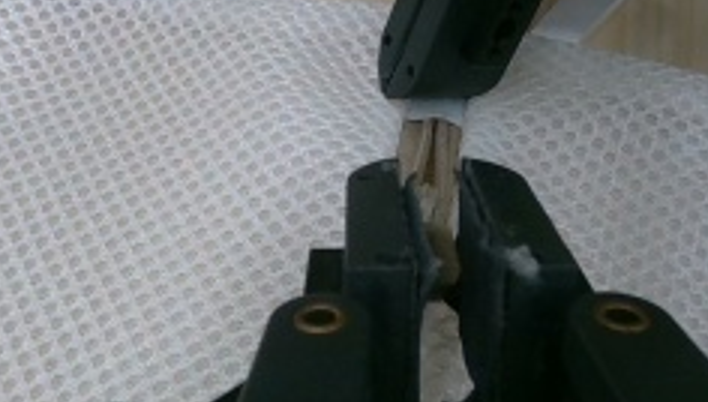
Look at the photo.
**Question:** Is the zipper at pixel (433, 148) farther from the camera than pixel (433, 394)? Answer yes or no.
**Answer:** yes

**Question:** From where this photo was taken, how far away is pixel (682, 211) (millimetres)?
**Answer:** 131 millimetres

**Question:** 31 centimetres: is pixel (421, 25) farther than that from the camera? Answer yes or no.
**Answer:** no

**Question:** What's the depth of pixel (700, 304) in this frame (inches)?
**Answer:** 5.0 inches

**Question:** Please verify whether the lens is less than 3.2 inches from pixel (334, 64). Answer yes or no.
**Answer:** no

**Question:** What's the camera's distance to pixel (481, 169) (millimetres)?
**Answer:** 93 millimetres

